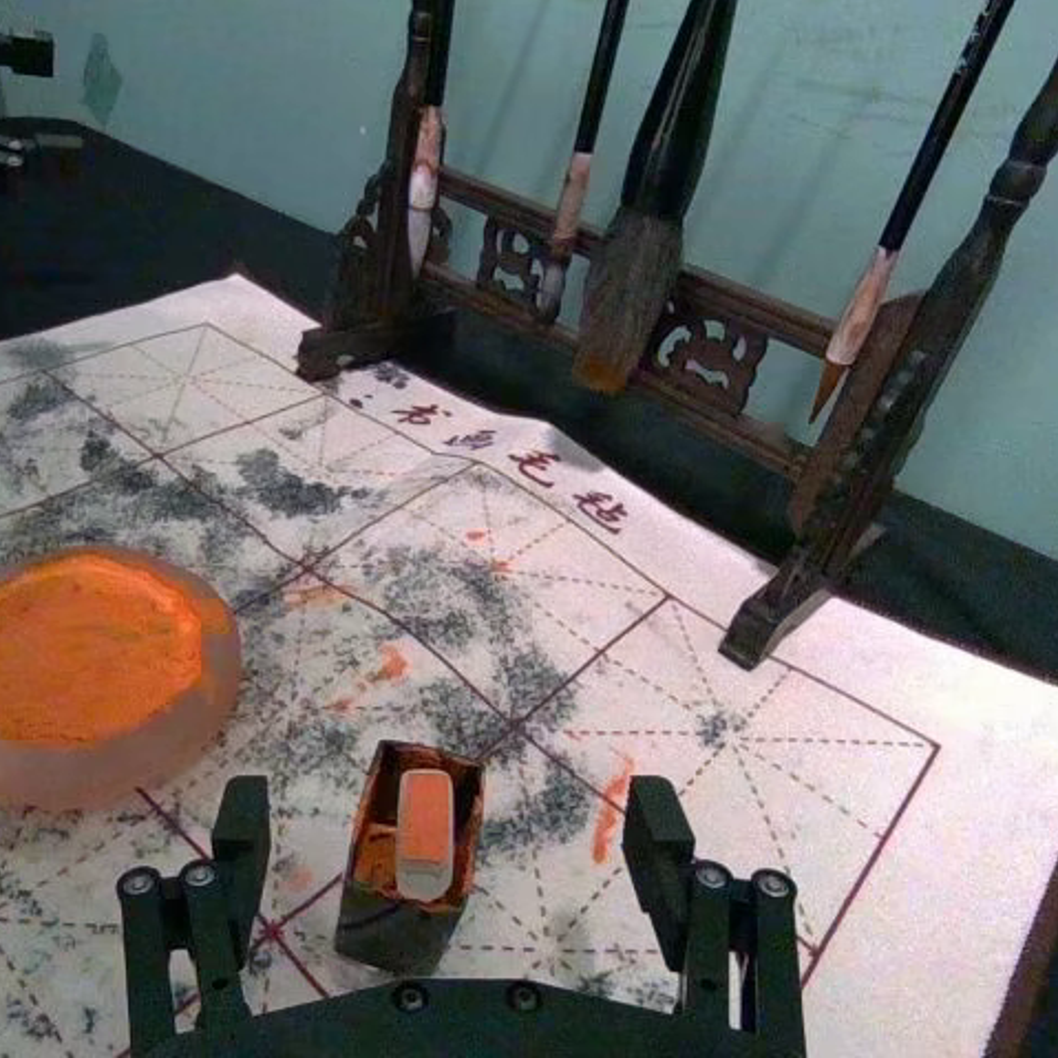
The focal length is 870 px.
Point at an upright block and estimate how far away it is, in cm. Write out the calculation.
Position in the image: (422, 831)
Edge pixels: (425, 769), (425, 902)
Size in the image = 902 - 769 = 133 px
Physical size ~ 2.6 cm
Distance = focal length * physical size / size in the image = 870 * 2.6 / 133 = 17.0 cm
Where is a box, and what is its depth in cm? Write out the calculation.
Position in the image: (398, 935)
Edge pixels: (349, 849), (473, 870)
Size in the image = sqrt((473 - 349)**2 + (870 - 849)**2) = 126 px
Physical size ~ 2.7 cm
Distance = focal length * physical size / size in the image = 870 * 2.7 / 126 = 18.6 cm
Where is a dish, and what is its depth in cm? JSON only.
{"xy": [82, 659], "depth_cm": 26.1}
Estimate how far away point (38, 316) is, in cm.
46.8
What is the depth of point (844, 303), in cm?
40.9
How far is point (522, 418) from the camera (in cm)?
41.9
